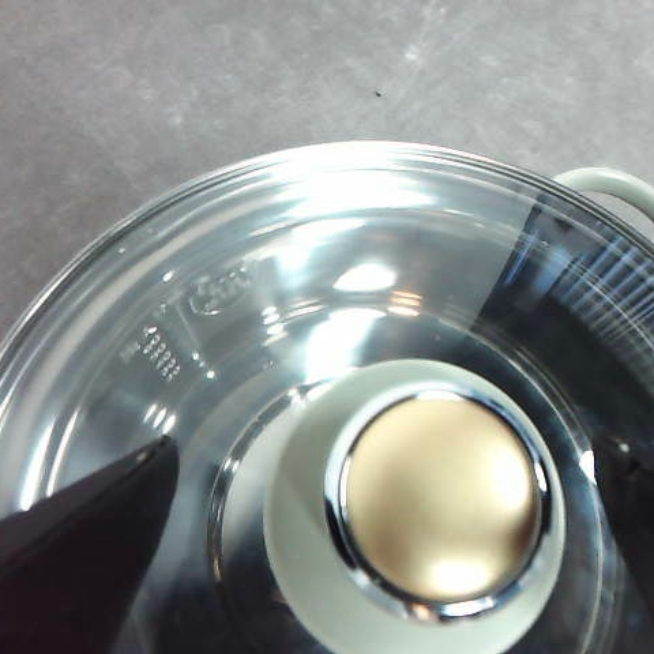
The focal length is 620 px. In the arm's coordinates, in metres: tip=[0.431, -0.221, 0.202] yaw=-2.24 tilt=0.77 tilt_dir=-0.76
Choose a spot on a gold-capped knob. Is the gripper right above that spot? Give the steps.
Gold-capped knob: pixel (438, 497)
Where the gripper would land: (385, 452)
Offset right in the image: about 0.010 m
Offset up in the image: about -0.011 m
Image right, in the arm's axes = (cos(yaw), sin(yaw)) = (cos(-2.24), sin(-2.24)) = (-0.620, -0.784)
Image up, in the arm's axes = (-sin(yaw), cos(yaw)) = (0.784, -0.620)
Move = offset right * image right + offset up * image up = 0.010 * (-0.620, -0.784) + (-0.011) * (0.784, -0.620) = (-0.015, -0.001) m
New position = tip + move = (0.431, -0.221) + (-0.015, -0.001) = (0.416, -0.222) m
Distance to move = sqrt((-0.015)^2 + (-0.001)^2) = 0.015 m
Lined up (within 0.02 m)? 0.015 < 0.02, so yes
